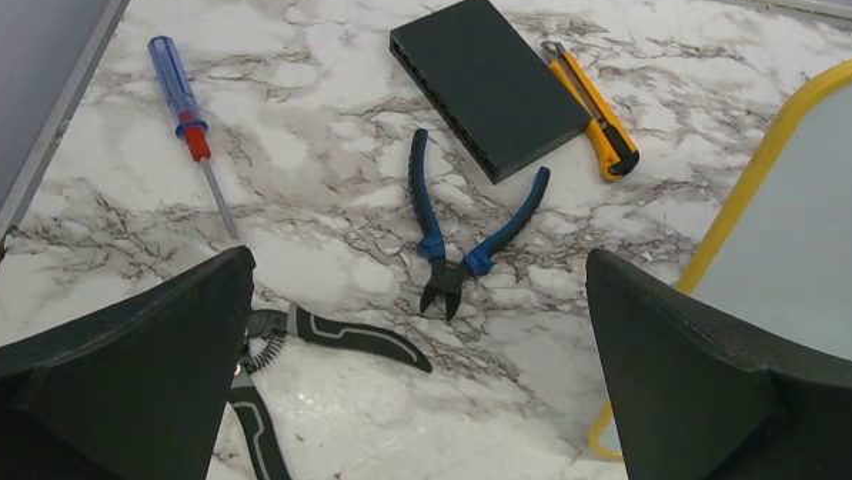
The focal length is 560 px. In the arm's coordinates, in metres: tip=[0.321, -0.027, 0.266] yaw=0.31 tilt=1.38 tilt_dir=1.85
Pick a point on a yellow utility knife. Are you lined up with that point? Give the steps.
Yellow utility knife: at (618, 155)
Where the gripper would land if lowered straight down: (380, 404)
Offset right in the image ~ 0.185 m
Offset up in the image ~ 0.195 m
Image right, in the arm's axes = (cos(yaw), sin(yaw)) = (cos(0.31), sin(0.31)) = (0.952, 0.305)
Image up, in the arm's axes = (-sin(yaw), cos(yaw)) = (-0.305, 0.952)
Move = offset right * image right + offset up * image up = 0.185 * (0.952, 0.305) + 0.195 * (-0.305, 0.952) = (0.117, 0.242) m
Target = tip + move = (0.321, -0.027) + (0.117, 0.242) = (0.438, 0.215) m
Distance to move = sqrt(0.117**2 + 0.242**2) = 0.269 m
Lined up (within 0.02 m)? 0.269 >= 0.02, so no
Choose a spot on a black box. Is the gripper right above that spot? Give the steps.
Black box: at (504, 105)
Where the gripper would land if lowered straight down: (380, 404)
Offset right in the image ~ 0.089 m
Offset up in the image ~ 0.230 m
Image right, in the arm's axes = (cos(yaw), sin(yaw)) = (cos(0.31), sin(0.31)) = (0.952, 0.305)
Image up, in the arm's axes = (-sin(yaw), cos(yaw)) = (-0.305, 0.952)
Move = offset right * image right + offset up * image up = 0.089 * (0.952, 0.305) + 0.230 * (-0.305, 0.952) = (0.015, 0.246) m
Target = tip + move = (0.321, -0.027) + (0.015, 0.246) = (0.336, 0.219) m
Distance to move = sqrt(0.015**2 + 0.246**2) = 0.246 m
Lined up (within 0.02 m)? 0.246 >= 0.02, so no
